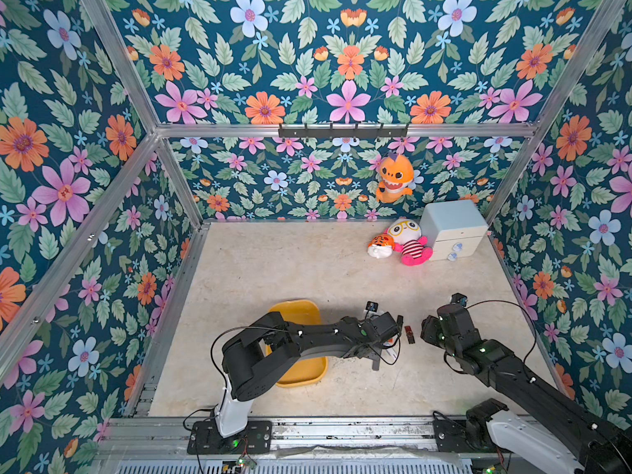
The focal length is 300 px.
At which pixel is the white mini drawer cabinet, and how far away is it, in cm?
(452, 230), 100.8 cm
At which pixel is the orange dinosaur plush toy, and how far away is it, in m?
(396, 172), 0.979 m
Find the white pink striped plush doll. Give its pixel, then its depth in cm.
(404, 234), 109.9 cm
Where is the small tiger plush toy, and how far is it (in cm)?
(381, 245), 107.6 cm
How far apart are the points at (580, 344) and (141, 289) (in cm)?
127.1
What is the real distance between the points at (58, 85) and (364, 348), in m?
0.853
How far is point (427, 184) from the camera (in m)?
1.132
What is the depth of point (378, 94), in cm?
88.5
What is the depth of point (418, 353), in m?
0.889
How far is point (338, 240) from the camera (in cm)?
116.9
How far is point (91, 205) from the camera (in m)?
0.728
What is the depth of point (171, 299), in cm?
106.6
